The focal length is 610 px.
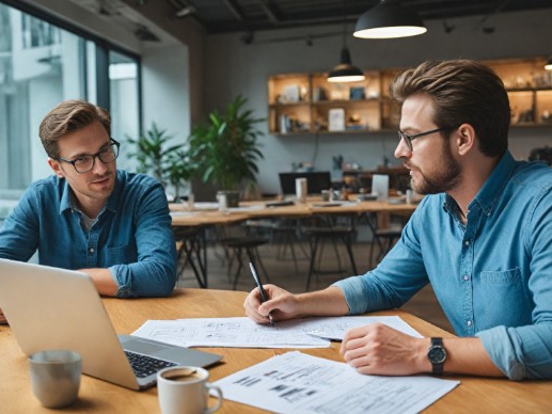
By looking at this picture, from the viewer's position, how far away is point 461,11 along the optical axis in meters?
8.91

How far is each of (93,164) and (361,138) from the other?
310 inches

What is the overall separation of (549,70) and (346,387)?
875 cm

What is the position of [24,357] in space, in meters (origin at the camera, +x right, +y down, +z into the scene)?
(-0.54, 0.33, 1.33)

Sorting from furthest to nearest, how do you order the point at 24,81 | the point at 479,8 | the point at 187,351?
the point at 479,8
the point at 24,81
the point at 187,351

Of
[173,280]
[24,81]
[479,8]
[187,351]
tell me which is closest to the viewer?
[187,351]

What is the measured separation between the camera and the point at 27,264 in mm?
1113

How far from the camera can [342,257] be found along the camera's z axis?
774cm

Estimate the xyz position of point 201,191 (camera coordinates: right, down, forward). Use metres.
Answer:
(-1.20, -0.25, 9.89)

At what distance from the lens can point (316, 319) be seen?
1.58 meters

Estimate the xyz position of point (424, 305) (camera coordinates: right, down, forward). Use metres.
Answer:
(1.21, 0.81, 5.02)

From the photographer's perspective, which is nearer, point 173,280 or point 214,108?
point 173,280

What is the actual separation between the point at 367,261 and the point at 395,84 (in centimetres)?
597

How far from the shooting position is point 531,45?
8827mm

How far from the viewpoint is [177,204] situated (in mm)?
6022

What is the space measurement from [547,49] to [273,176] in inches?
175

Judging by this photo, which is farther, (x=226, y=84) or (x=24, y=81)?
(x=226, y=84)

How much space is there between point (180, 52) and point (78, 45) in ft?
6.95

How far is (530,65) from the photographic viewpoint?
29.2 feet

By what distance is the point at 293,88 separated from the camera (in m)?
9.67

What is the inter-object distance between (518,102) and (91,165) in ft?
26.7

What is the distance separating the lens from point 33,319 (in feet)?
3.89

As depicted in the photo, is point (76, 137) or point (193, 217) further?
point (193, 217)
